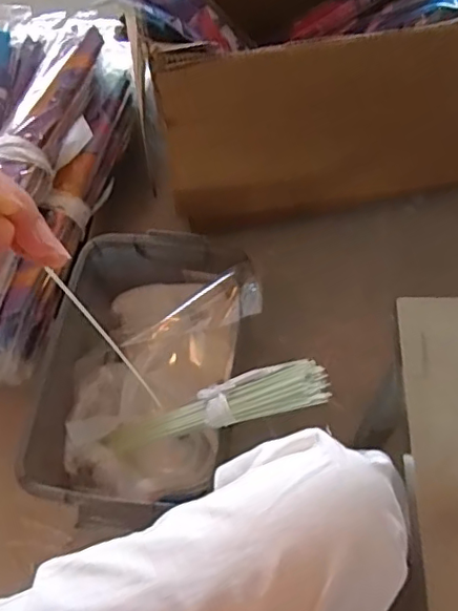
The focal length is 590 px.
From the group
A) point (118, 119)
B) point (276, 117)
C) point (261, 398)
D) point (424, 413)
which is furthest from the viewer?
point (118, 119)

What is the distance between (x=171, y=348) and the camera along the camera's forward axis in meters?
0.946

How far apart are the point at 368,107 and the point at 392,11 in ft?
0.802

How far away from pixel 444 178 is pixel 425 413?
65.7cm

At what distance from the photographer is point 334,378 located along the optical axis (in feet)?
3.161

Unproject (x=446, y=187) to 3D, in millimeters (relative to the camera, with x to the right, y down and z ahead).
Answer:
(393, -213, 1040)

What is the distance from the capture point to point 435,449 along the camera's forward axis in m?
0.470

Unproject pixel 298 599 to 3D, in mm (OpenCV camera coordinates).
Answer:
(40, 164, 344)

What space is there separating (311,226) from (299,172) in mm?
160

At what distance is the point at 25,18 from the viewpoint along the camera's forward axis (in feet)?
3.587

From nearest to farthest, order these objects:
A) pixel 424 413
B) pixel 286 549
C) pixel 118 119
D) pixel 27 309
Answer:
pixel 286 549
pixel 424 413
pixel 27 309
pixel 118 119

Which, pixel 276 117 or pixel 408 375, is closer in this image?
pixel 408 375

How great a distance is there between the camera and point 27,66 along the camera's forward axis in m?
1.075

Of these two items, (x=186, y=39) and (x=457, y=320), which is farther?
(x=186, y=39)

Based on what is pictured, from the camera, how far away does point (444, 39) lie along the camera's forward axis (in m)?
0.737

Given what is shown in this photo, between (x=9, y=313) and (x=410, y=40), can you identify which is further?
(x=9, y=313)

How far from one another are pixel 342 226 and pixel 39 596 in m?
0.807

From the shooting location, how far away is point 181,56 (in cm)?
70.5

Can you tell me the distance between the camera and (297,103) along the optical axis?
31.54 inches

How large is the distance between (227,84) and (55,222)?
36.7 centimetres

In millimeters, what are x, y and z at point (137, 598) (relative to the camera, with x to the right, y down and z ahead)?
(-50, 162, 344)

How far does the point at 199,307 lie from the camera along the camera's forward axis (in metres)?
0.843

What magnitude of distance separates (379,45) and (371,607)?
2.085 feet
